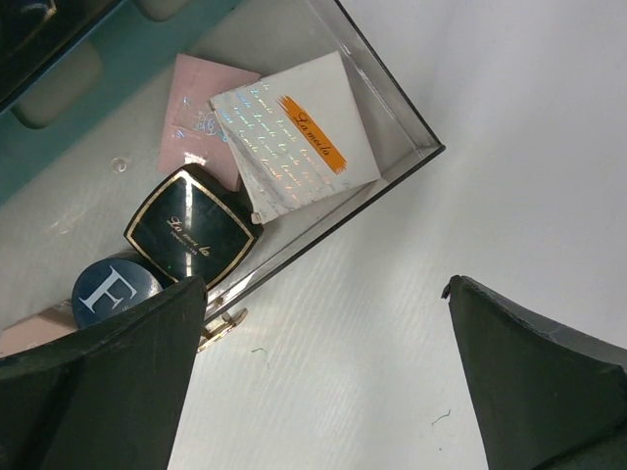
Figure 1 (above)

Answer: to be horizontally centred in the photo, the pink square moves right.
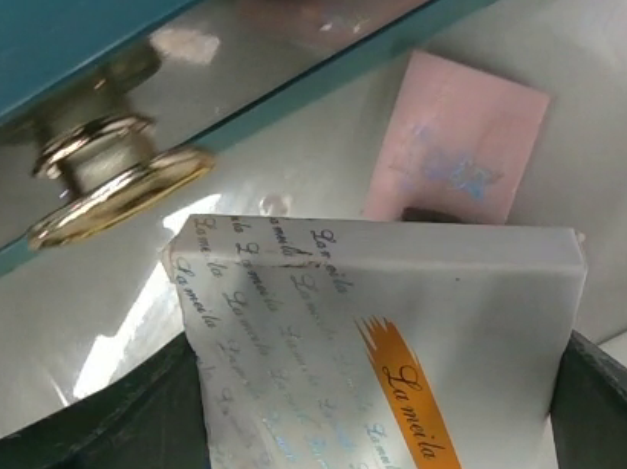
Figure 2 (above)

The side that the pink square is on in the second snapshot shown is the right.
